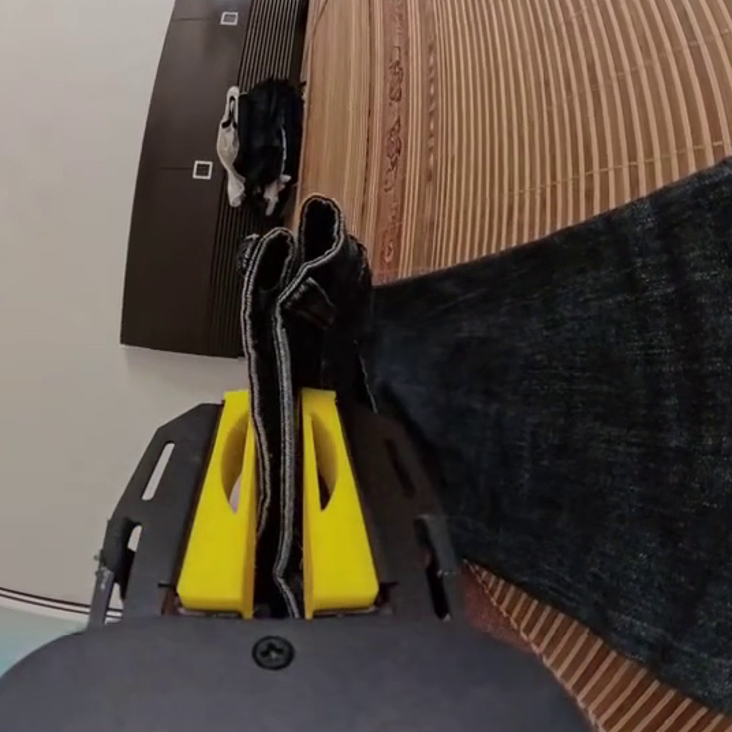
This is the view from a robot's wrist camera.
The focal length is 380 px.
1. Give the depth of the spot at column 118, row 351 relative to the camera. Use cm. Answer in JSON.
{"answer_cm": 159.1}
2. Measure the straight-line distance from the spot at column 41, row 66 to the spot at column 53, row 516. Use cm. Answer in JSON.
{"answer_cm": 253.9}
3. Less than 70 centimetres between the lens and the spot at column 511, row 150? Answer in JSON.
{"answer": true}
